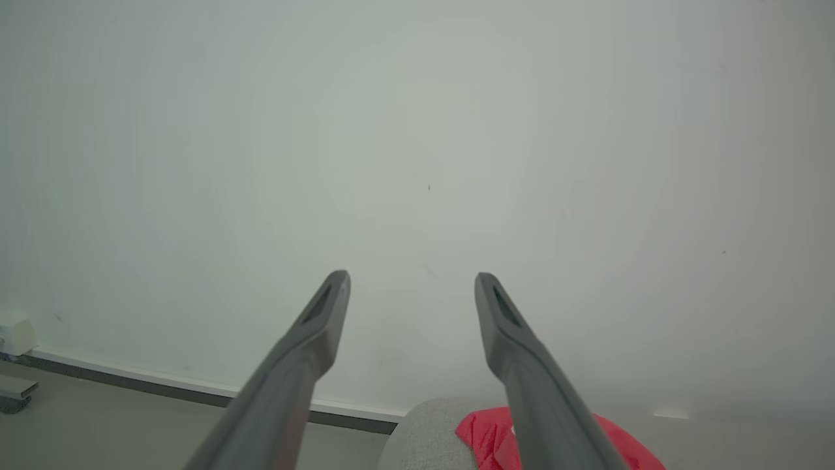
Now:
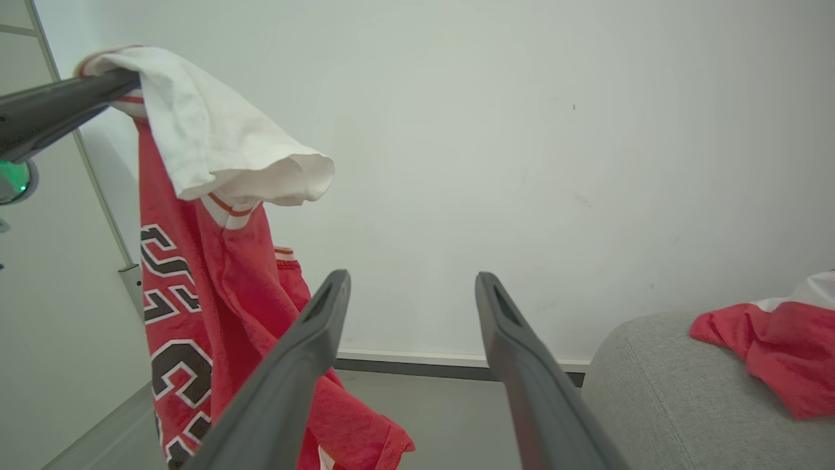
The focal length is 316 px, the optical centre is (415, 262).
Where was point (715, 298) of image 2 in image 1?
hidden
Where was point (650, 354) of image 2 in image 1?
[419, 446]
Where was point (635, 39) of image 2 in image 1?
[484, 143]
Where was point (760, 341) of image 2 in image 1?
[493, 456]
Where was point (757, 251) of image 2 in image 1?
[564, 340]
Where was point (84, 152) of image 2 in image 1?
out of view
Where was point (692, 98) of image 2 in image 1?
[524, 205]
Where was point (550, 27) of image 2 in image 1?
[415, 112]
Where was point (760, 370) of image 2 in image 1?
out of view
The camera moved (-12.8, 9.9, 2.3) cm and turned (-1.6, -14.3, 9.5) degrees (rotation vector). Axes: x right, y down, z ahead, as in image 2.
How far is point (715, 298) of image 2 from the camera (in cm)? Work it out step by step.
Match in image 1: hidden, so can't triangulate
Depth ≈ 57.9 cm
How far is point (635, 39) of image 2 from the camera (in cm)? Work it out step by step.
Match in image 1: (484, 143)
Lens distortion: too large to triangulate
Depth ≈ 46.3 cm
